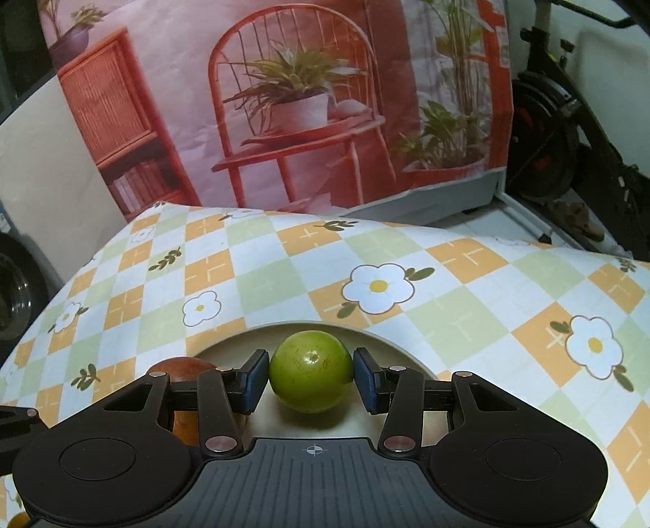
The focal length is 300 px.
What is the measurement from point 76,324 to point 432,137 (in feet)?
3.066

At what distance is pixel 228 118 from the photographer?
2.013 feet

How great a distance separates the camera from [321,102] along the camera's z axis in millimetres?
642

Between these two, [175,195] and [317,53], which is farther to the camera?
[175,195]

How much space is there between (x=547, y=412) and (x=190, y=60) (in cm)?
78.8

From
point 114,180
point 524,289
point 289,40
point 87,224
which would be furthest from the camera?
point 87,224

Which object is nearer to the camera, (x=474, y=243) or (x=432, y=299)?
(x=432, y=299)

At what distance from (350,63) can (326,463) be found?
0.789 meters

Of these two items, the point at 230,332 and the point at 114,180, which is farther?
the point at 114,180

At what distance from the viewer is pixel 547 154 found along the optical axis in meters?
0.737

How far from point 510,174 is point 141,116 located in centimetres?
123.3

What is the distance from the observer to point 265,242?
1.036 ft

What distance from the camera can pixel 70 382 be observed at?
0.741 ft

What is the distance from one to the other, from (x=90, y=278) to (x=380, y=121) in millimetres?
748

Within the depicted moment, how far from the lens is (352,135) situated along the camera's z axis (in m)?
0.716

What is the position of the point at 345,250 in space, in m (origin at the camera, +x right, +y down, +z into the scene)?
(0.031, -0.030, 0.276)

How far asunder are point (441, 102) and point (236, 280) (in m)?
0.798

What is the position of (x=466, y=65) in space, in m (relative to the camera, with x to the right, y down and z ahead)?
(0.449, -0.634, 0.622)

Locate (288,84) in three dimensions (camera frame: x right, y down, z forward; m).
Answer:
(-0.053, -0.465, 0.595)

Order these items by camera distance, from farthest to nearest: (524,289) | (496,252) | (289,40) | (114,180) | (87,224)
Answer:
(87,224) > (114,180) > (289,40) > (496,252) > (524,289)

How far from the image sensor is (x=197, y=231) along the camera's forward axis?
375mm

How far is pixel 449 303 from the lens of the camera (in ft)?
0.672

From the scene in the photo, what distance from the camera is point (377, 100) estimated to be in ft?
2.188
